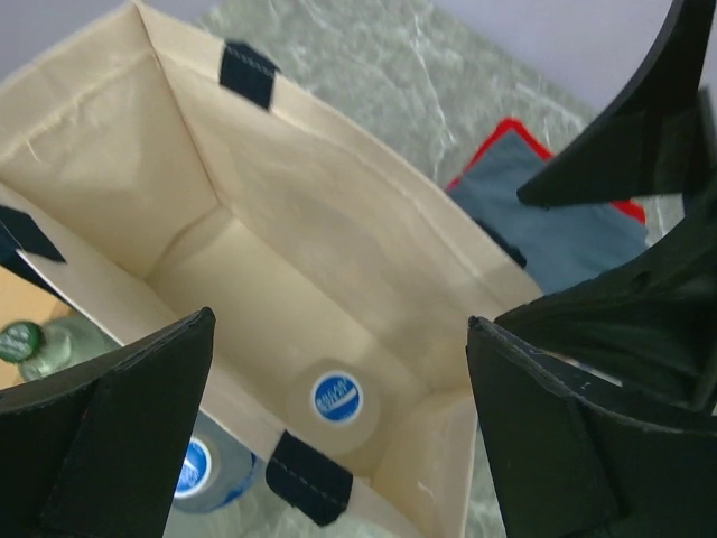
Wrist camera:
- From the camera, how far is the point at (38, 206) in cm? Digits only.
= 28.7
- which is nearer, the point at (160, 418) or the point at (150, 130)
= point at (160, 418)
- Distance from camera: which is greater, the point at (187, 39) or the point at (673, 426)?
= point at (187, 39)
- What is the Euclidean distance between the point at (363, 100) and the point at (160, 418) in cm? Digits only.
= 53.6
- please estimate depth for the point at (363, 100)
(Unit: cm) Digits only.
= 57.4
- What's the distance to the point at (411, 132) from the camera position in cm? Digits only.
= 56.2
- what is distance between the point at (411, 132) and the point at (187, 39)
(Unit: cm) Digits only.
= 35.0
